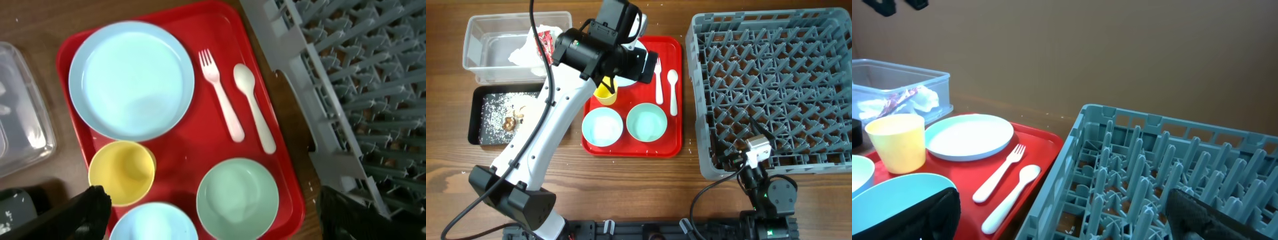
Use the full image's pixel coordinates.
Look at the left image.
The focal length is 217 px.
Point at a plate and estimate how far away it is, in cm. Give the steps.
Position in the image: (132, 80)
Endpoints: (68, 81), (193, 81)
Apparent size = 193 - 68 = 125 px
Physical size ≈ 18.4 cm
Depth = focal length × physical size / apparent size = 217 × 18.4 / 125 = 31.9 cm
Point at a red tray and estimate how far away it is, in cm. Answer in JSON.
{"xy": [180, 160], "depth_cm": 34.3}
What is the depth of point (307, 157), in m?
0.370
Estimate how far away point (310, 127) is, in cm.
33.5
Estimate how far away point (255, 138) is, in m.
0.359
